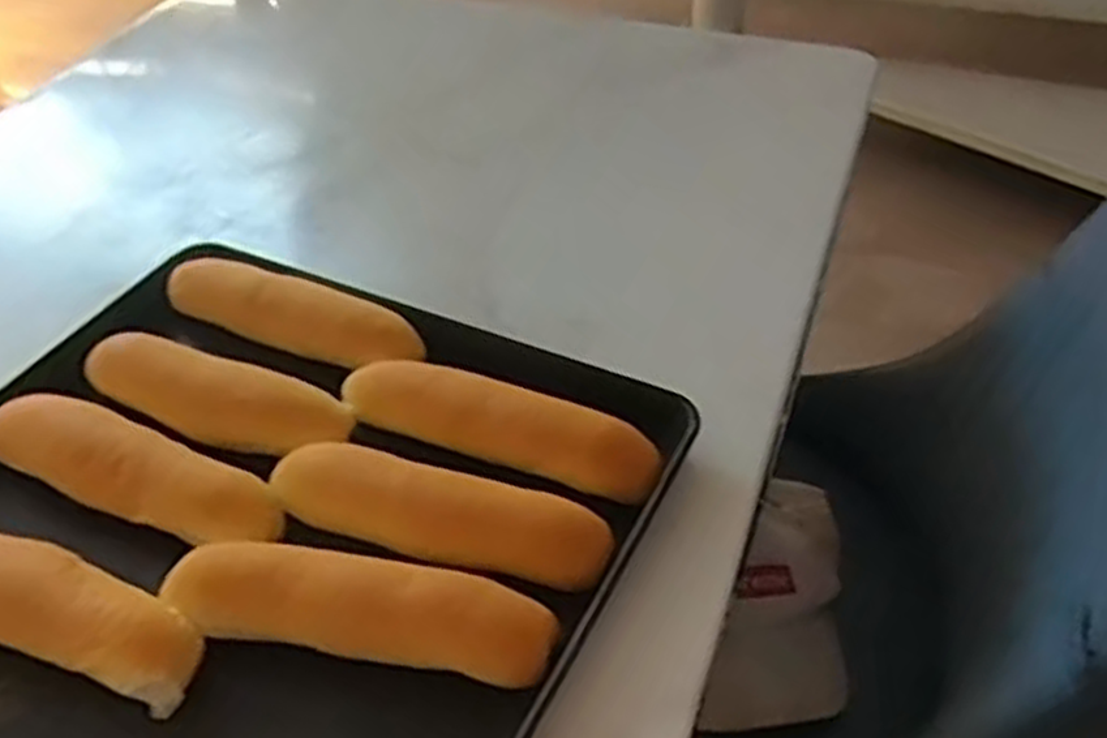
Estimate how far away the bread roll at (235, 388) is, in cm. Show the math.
Opposite edges: (85, 359), (347, 437)
Real span ≈ 16.0 cm
Span in pixels = √((347 − 85)² + (437 − 359)²) = 273 px
Focal length ≈ 970 px
Depth = focal length × real span ÷ span in pixels = 970 × 16.0 ÷ 273 = 56.8 cm
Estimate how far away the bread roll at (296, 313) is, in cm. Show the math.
Opposite edges: (170, 273), (424, 358)
Real span ≈ 17.0 cm
Span in pixels = √((424 − 170)² + (358 − 273)²) = 268 px
Depth = focal length × real span ÷ span in pixels = 970 × 17.0 ÷ 268 = 61.5 cm
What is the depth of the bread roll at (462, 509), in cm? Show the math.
Opposite edges: (271, 472), (610, 559)
Real span ≈ 18.4 cm
Span in pixels = √((610 − 271)² + (559 − 472)²) = 350 px
Depth = focal length × real span ÷ span in pixels = 970 × 18.4 ÷ 350 = 51.0 cm
